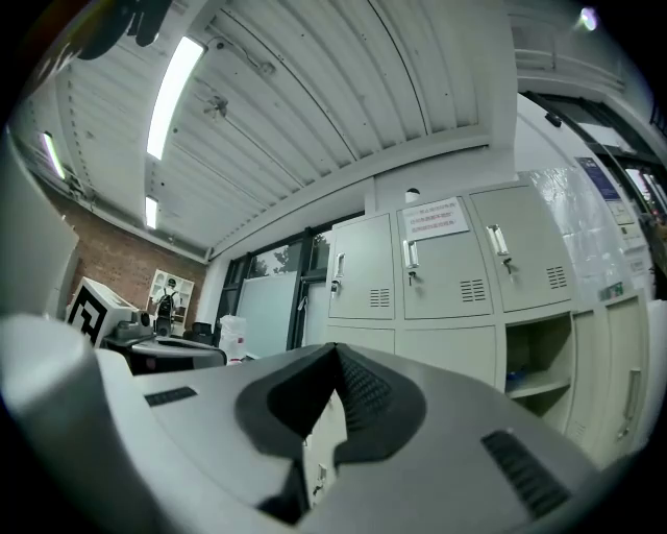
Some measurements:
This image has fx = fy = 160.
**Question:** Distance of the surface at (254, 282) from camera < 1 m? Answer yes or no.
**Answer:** no

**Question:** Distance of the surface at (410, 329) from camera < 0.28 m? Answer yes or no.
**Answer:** no

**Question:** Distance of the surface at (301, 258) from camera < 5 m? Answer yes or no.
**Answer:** yes

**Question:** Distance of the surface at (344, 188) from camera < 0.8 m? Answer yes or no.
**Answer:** no

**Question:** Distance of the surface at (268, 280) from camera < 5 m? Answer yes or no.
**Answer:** yes

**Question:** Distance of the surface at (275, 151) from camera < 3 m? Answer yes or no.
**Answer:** yes

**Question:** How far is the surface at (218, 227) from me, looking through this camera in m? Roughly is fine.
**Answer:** About 2.7 m from the camera.

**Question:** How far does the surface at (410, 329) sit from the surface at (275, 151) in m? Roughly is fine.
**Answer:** It's about 1.9 m.

